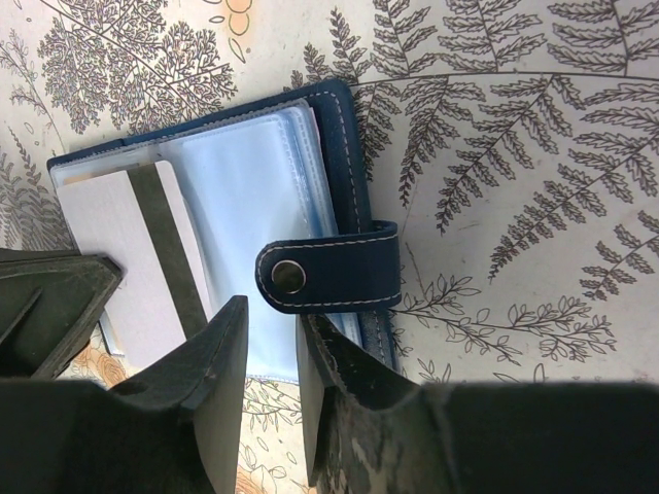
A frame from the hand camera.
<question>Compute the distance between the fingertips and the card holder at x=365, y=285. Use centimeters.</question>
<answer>I estimate 3.9 cm.</answer>
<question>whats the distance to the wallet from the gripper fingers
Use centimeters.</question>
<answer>The wallet is 3.3 cm away.</answer>
